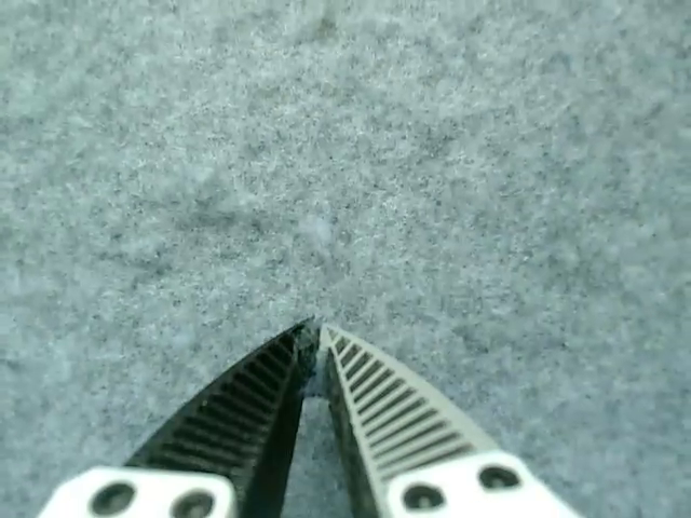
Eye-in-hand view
> Is the point at x=192, y=407 nearer to the point the photo was taken from than the point at x=270, y=330?
Yes.
> What distance separates the point at x=376, y=340 from the camera, in mm? A rough figure will do. Write numbers in words.
One hundred thirty-four millimetres.
> quick q: the point at x=129, y=253 under 58 millimetres from the cam?
No.
> What's the depth to the point at x=102, y=447, in mm? A rough figure will do. Write numbers in words.
One hundred forty millimetres.
